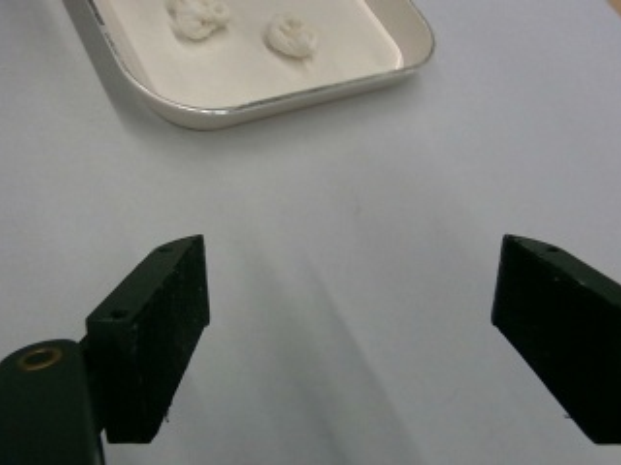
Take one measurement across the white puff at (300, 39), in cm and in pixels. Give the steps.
Actual size ≈ 2.2 cm
Edges: (271, 25), (316, 48)
Size in pixels = √((316 − 271)² + (48 − 25)²) = 51 px
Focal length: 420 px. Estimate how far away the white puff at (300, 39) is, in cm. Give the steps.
Distance = focal length × actual size / size in pixels = 420 × 2.2 / 51 = 18.1 cm
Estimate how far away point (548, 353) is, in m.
0.082
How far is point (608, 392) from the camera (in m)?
0.066
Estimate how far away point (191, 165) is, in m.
0.157
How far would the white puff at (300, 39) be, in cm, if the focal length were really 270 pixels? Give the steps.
Distance = focal length × actual size / size in pixels = 270 × 2.2 / 51 = 11.6 cm
